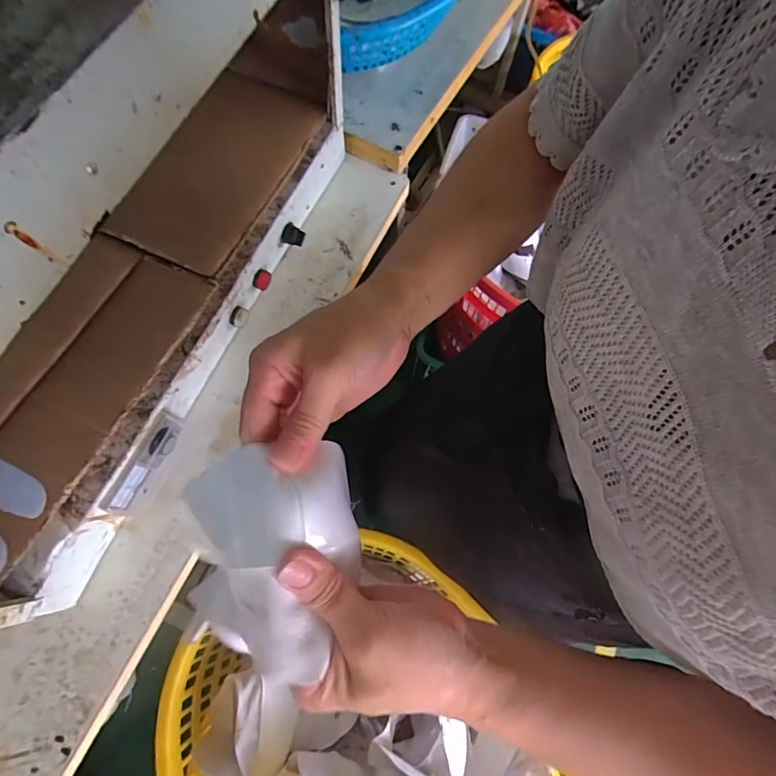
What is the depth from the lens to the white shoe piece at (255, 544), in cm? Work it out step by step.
Edge pixels: (262, 446), (264, 676)
Real size across the line of sight ≈ 12.1 cm
Size in the image = sqrt((264 - 262)^2 + (676 - 446)^2) = 230 px
Focal length ≈ 440 px
Depth = focal length * real size / size in the image = 440 * 12.1 / 230 = 23.1 cm
